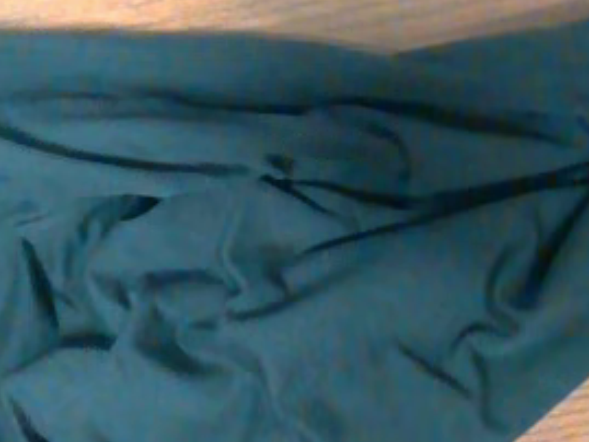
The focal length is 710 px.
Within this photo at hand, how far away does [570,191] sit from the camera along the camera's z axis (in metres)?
0.33

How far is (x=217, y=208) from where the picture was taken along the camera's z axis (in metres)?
0.33

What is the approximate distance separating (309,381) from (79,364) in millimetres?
103

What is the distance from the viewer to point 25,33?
347mm

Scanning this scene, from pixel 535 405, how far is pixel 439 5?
19.0 cm

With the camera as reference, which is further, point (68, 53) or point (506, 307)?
point (68, 53)

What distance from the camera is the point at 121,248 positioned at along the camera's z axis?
0.32m

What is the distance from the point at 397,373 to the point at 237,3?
0.19 meters

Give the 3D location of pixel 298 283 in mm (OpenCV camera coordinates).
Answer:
(1, 28, 318)

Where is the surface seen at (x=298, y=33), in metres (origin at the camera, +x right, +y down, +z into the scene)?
(0.001, -0.089, 0.347)

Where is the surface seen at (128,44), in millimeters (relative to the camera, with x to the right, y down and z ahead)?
(-81, -85, 345)

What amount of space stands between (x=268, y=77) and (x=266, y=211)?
65mm

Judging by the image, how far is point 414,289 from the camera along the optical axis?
318 mm

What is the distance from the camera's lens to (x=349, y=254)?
32.1cm

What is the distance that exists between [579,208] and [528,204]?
2.1 cm

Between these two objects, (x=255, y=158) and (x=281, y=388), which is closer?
(x=281, y=388)

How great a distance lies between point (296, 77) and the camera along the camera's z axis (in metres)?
0.34

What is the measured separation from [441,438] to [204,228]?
0.14m

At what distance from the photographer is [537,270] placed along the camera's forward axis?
319mm

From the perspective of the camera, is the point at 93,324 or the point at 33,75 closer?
the point at 93,324

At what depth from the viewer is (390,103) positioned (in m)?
0.34
